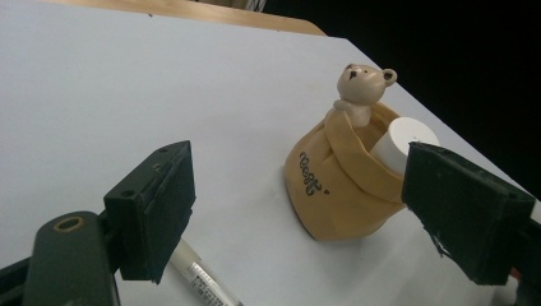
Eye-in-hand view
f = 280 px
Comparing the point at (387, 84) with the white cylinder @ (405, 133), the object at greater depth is the point at (387, 84).
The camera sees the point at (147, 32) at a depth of 28.2 centimetres.
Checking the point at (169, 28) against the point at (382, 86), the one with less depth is the point at (382, 86).
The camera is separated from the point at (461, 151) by 41.1 centimetres.
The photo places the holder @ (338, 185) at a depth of 16.2 centimetres.
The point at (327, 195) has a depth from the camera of 16.9 centimetres.
